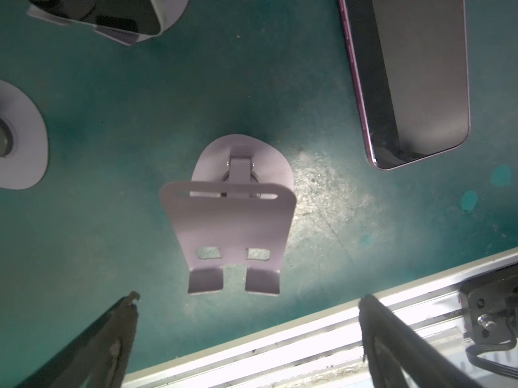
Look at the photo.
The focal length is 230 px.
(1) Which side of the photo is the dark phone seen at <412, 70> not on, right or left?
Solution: left
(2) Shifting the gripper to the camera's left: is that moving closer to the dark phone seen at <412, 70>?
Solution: no
